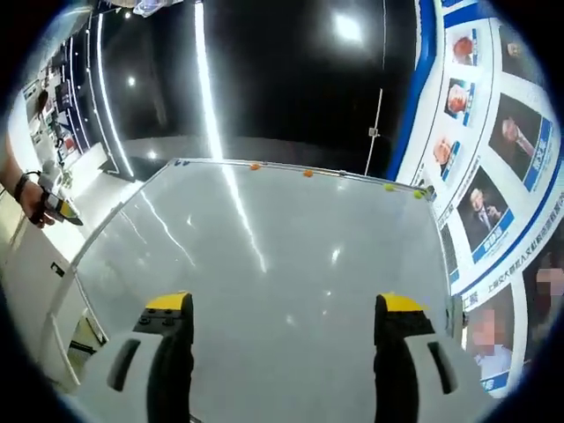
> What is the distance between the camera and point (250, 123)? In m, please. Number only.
1.93
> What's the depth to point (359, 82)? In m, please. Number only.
1.28
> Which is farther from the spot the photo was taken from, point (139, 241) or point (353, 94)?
point (353, 94)
